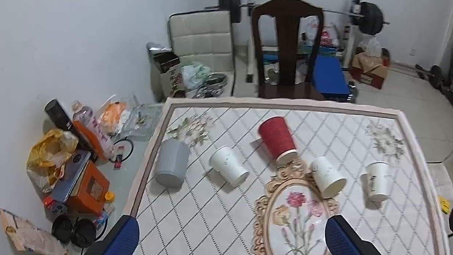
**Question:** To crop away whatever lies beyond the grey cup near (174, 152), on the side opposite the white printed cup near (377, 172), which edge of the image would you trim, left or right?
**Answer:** left

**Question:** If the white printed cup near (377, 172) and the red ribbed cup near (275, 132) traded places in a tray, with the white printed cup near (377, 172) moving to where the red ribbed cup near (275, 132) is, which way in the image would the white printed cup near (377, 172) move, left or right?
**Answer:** left

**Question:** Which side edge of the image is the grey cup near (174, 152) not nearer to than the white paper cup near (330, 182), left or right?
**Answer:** right

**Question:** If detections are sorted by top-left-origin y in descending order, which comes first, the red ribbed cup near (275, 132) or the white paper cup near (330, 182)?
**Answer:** the white paper cup

